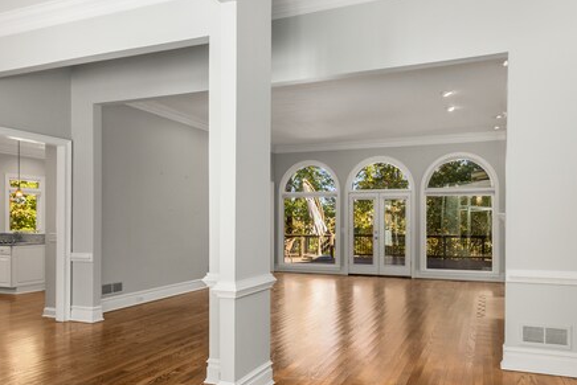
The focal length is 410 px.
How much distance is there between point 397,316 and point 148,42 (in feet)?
13.2

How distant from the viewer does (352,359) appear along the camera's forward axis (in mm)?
3427

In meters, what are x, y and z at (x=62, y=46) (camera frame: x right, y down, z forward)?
(-2.03, -1.32, 4.08)

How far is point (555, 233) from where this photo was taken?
294 centimetres

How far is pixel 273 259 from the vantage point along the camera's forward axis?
10.2 meters

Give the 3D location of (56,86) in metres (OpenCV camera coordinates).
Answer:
(-2.73, -1.25, 5.32)

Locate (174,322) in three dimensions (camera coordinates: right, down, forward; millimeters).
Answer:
(-1348, 1566, 5008)

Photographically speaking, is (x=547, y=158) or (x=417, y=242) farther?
(x=417, y=242)

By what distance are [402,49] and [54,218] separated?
4.66m

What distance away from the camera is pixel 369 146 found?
916cm

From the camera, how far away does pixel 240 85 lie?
275 cm

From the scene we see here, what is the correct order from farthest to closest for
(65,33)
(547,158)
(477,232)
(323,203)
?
(323,203)
(477,232)
(65,33)
(547,158)

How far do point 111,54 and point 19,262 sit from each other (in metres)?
5.23

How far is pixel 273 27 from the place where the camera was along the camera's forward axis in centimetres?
401

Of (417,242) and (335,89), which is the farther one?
(417,242)

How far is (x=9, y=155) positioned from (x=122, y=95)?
5826mm

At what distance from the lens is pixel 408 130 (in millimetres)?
7995

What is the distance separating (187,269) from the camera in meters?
7.20

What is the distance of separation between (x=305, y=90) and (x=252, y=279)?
361 cm

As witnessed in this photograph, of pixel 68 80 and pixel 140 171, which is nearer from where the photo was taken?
pixel 68 80

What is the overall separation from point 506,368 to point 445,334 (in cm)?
112

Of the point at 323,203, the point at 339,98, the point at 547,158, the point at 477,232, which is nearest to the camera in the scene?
the point at 547,158

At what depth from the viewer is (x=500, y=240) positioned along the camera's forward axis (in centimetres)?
784
